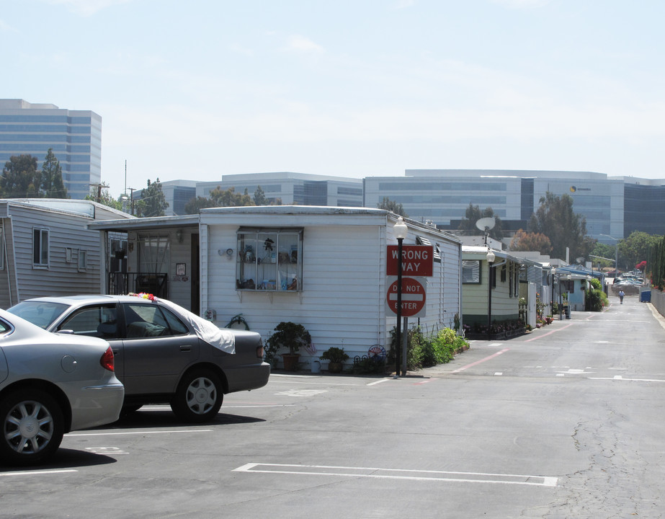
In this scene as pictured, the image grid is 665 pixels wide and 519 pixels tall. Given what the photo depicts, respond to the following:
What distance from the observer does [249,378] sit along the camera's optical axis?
10891mm

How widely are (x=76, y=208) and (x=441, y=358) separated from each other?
12.3 m

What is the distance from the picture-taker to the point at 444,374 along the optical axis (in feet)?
61.8

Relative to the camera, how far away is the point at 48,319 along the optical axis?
31.0 ft

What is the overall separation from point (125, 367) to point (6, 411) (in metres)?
2.49

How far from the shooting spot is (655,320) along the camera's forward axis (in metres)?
52.5

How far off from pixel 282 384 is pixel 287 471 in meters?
8.27

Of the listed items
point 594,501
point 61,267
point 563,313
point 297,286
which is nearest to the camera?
point 594,501

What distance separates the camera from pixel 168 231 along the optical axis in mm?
23312

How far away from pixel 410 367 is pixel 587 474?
38.7 feet

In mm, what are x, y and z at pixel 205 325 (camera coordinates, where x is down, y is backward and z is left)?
(868, -10867, 1669)

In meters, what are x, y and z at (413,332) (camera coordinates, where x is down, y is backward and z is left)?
(1.81, -20.42, -2.01)

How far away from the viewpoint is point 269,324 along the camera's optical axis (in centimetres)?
1942

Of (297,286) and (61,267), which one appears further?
(61,267)

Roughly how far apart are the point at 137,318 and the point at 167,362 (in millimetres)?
652

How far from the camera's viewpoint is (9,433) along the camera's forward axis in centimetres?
738

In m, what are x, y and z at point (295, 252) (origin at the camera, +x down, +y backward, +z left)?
(-0.16, -19.25, 0.86)

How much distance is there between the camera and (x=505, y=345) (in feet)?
96.6

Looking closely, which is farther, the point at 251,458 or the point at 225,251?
the point at 225,251

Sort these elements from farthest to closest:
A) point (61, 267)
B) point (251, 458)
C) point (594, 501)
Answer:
point (61, 267) > point (251, 458) > point (594, 501)

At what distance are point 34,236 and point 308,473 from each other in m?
16.4

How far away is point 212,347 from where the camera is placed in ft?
34.4

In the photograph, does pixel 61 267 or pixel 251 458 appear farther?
pixel 61 267
